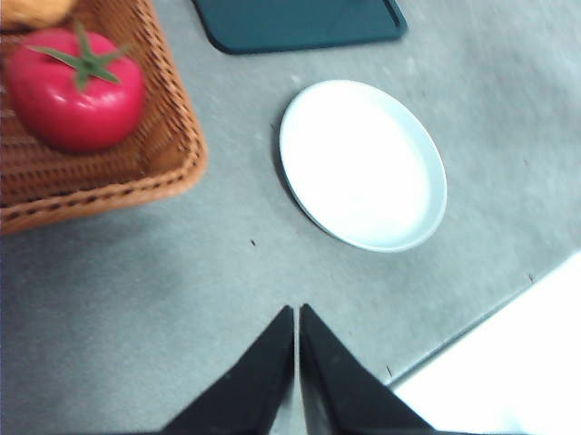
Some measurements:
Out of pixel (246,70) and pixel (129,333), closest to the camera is pixel (129,333).
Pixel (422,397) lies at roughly 357 mm from the camera.
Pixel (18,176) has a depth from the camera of 285 mm.
